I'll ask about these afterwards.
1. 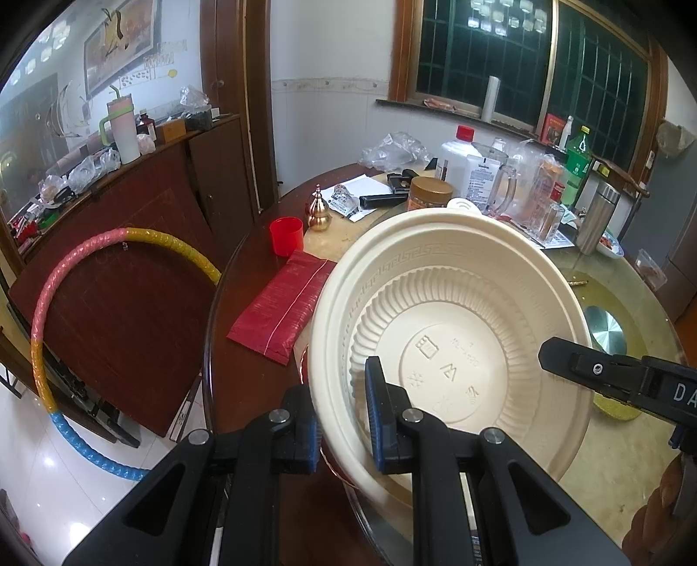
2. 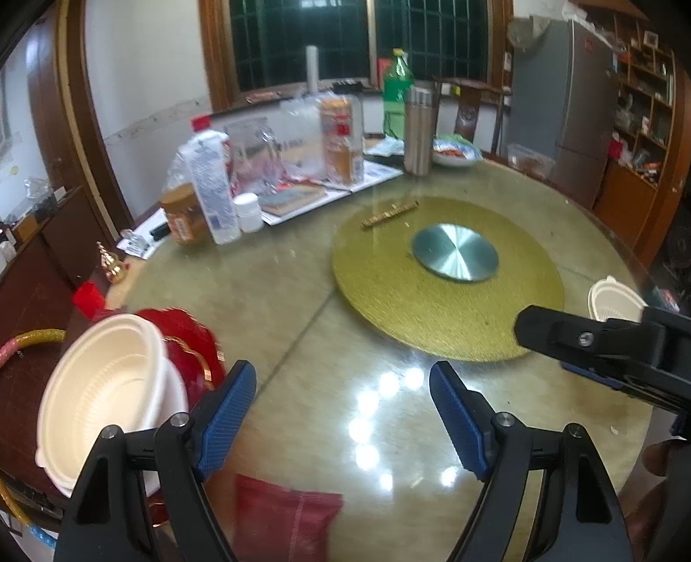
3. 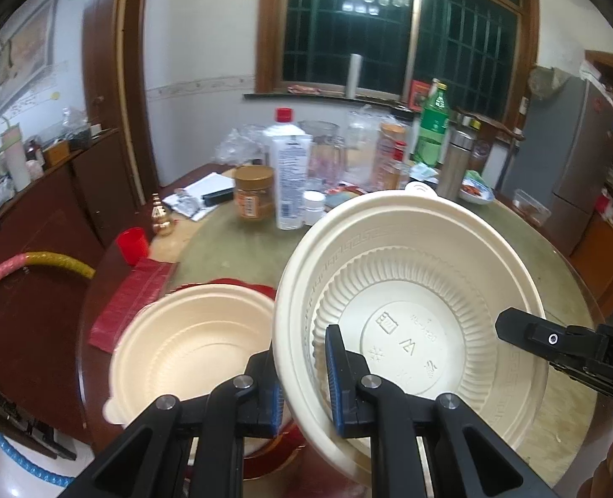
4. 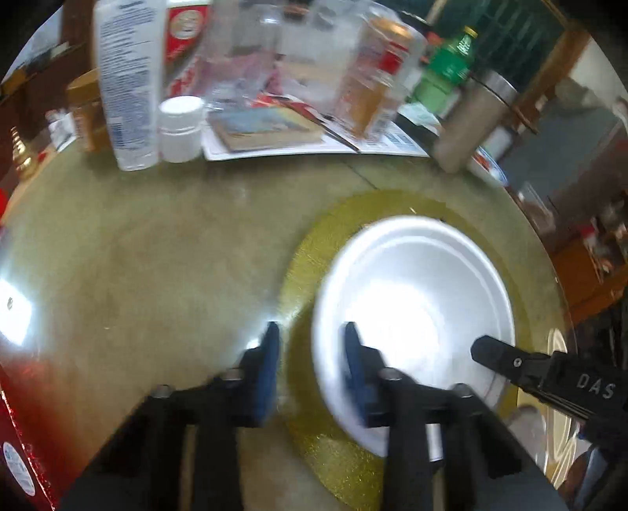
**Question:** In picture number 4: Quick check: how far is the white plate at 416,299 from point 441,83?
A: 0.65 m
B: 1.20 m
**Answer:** A

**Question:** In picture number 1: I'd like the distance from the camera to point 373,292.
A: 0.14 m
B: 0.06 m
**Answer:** A

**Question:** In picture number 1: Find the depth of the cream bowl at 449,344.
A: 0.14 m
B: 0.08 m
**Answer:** A

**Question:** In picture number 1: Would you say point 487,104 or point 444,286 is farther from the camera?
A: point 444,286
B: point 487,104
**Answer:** B

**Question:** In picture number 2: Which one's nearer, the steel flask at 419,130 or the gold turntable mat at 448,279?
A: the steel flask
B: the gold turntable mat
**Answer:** B

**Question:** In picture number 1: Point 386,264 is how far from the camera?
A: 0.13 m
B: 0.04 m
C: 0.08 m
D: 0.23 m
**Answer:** A

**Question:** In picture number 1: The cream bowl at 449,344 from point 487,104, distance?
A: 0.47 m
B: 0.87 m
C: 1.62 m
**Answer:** C

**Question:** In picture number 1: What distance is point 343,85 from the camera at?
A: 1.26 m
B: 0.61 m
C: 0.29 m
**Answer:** A

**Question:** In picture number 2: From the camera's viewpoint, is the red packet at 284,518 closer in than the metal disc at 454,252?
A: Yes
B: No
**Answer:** A

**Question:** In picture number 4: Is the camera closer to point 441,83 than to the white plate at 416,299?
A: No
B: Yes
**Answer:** A

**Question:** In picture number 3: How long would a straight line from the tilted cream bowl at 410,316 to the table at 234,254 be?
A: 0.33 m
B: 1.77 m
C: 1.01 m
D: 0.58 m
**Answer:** A

